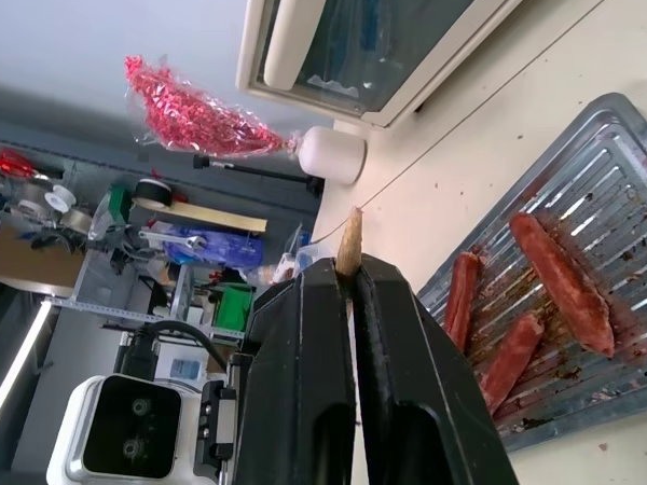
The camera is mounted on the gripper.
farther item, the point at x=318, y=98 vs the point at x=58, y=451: the point at x=318, y=98
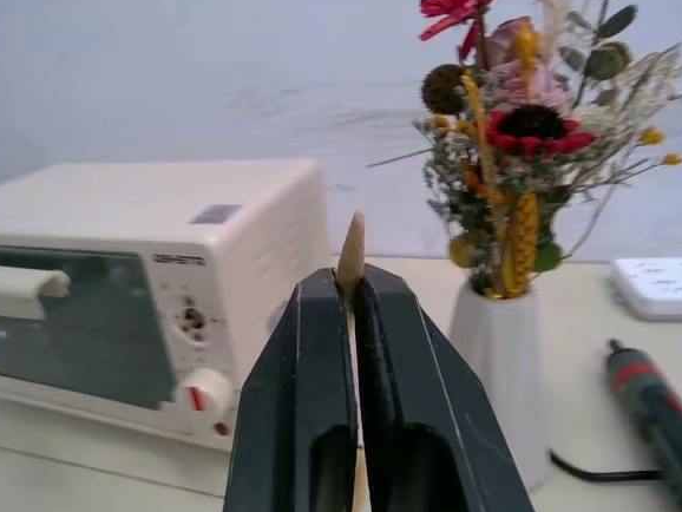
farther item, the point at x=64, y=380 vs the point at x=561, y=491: the point at x=64, y=380
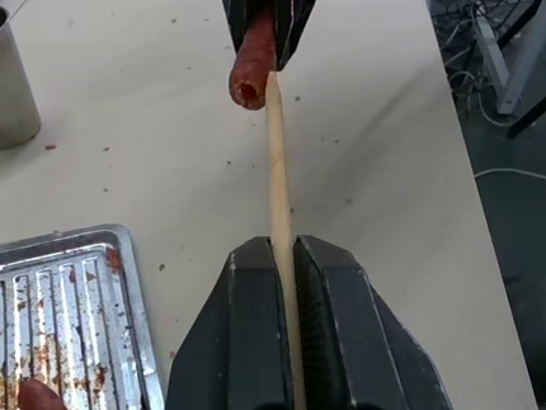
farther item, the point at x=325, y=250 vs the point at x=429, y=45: the point at x=429, y=45
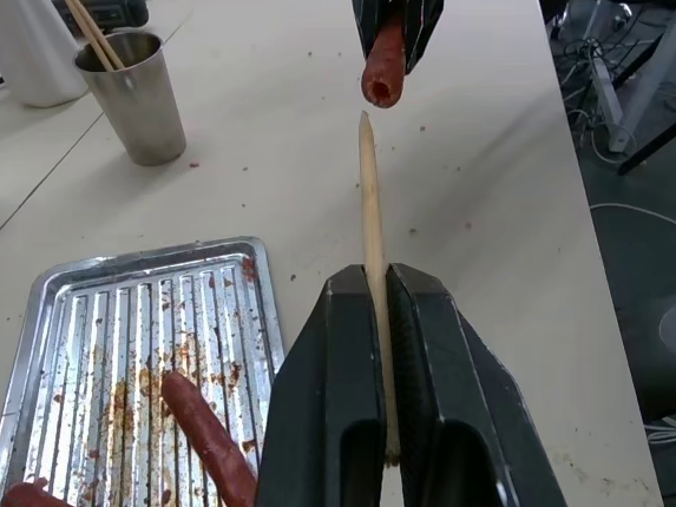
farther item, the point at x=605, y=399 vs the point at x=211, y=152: the point at x=211, y=152
